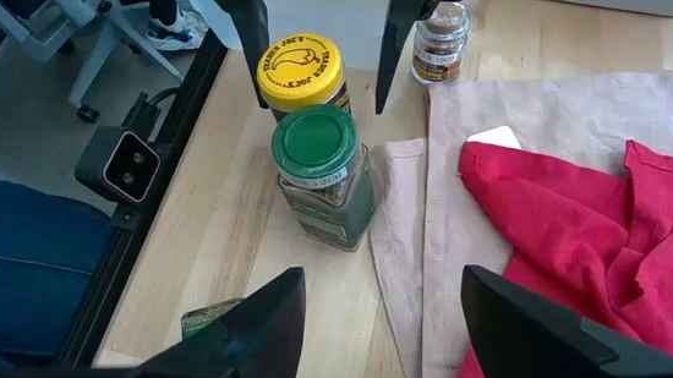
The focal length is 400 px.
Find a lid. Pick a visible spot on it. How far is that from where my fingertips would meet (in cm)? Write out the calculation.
Where the fingertips would meet: pixel (383, 287), depth ≈ 10.9 cm
Lid: pixel (300, 66), depth ≈ 21.7 cm
Ahead = object depth − fingertip depth = 21.7 − 10.9 = 10.8 cm
Right of the fingertips ≈ -3.5 cm
Down from the fingertips ≈ -10.2 cm
Total distance = √(ahead² + right² + down²) = √(10.8² + (-3.5)² + (-10.2)²) = 15.3 cm
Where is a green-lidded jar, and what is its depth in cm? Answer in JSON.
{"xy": [318, 151], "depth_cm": 19.8}
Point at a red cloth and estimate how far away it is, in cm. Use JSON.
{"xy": [623, 239], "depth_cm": 24.7}
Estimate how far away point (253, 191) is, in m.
0.319
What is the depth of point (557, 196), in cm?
26.3
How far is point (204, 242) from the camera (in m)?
0.307
